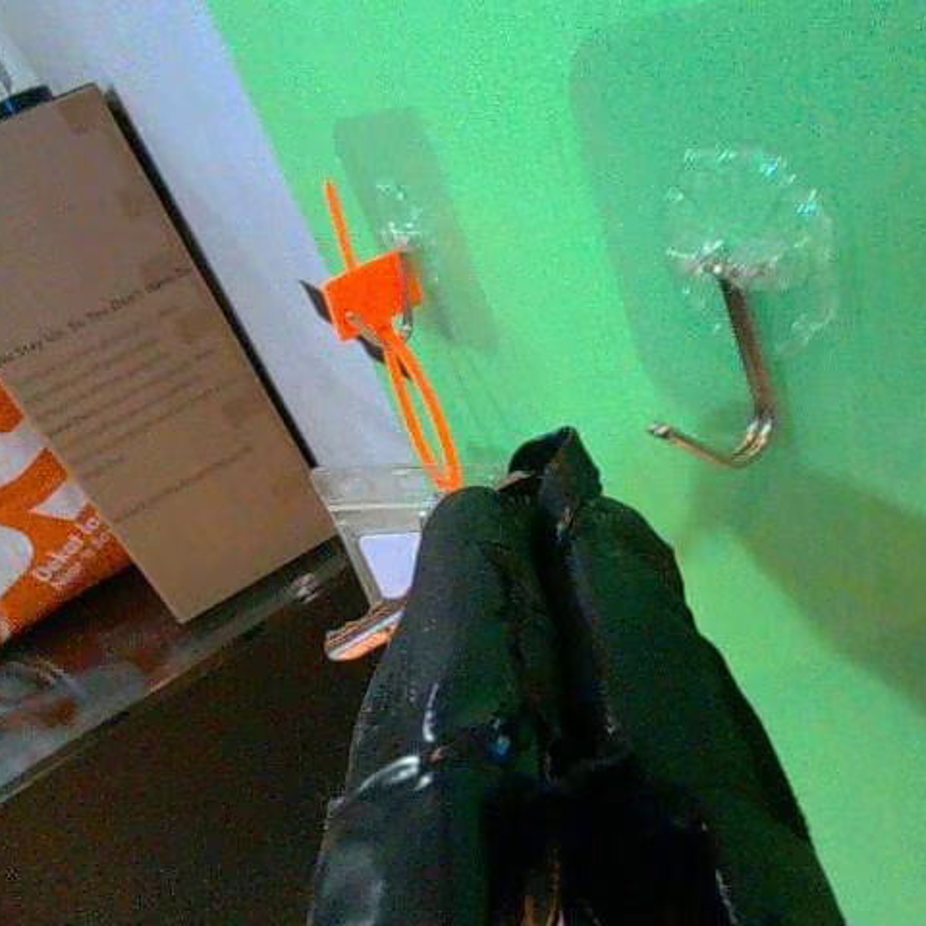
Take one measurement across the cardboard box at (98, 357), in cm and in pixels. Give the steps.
Real size ~ 15.7 cm
Edge pixels: (18, 402), (211, 294)
Size in the image = sqrt((211 - 18)**2 + (402 - 294)**2) = 221 px
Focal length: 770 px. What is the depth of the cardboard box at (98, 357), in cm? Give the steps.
Depth = focal length * real size / size in the image = 770 * 15.7 / 221 = 54.7 cm
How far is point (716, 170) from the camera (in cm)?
8.9
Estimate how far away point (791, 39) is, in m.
0.074
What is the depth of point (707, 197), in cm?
9.3
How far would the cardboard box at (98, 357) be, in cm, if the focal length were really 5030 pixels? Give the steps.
Depth = focal length * real size / size in the image = 5030 * 15.7 / 221 = 357.3 cm
